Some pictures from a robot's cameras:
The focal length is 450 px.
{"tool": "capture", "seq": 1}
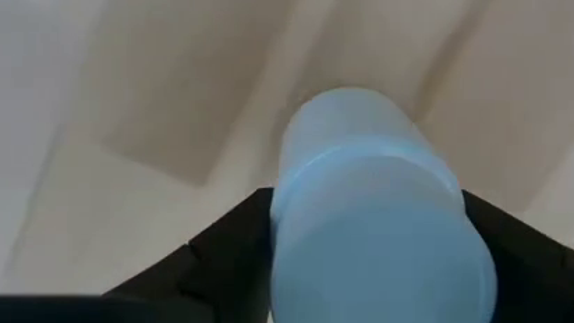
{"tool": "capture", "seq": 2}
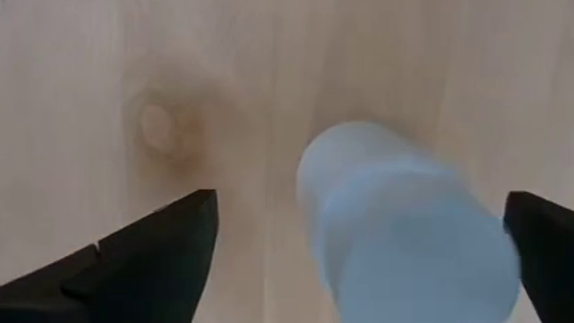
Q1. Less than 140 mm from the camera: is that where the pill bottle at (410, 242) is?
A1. yes

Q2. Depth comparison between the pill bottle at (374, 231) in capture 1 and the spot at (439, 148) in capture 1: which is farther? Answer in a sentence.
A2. Given the pill bottle at (374, 231) in capture 1 and the spot at (439, 148) in capture 1, the farther one from the lens is the spot at (439, 148) in capture 1.

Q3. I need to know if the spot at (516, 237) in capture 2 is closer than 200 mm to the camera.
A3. yes

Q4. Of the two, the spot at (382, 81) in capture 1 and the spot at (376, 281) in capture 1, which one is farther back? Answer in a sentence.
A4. Between the spot at (382, 81) in capture 1 and the spot at (376, 281) in capture 1, the one lying at greater depth is the spot at (382, 81) in capture 1.

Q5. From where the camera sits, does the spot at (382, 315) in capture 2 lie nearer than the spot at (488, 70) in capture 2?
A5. yes

